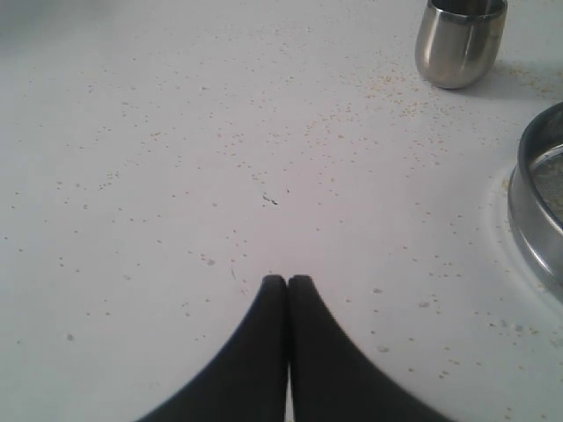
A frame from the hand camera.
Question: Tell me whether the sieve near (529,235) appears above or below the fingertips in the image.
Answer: The sieve near (529,235) appears above the fingertips in the image.

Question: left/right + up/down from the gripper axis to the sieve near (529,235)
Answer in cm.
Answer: Move 15.2cm to the right and 4.8cm down.

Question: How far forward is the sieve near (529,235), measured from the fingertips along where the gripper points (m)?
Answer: Approximately 0.143m.

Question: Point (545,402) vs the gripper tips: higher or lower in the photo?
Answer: In the photo, point (545,402) appears lower than the gripper tips.

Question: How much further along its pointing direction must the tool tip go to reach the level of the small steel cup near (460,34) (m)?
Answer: About 0.305m along the axis.

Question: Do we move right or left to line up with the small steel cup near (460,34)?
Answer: For the small steel cup near (460,34), it's right.

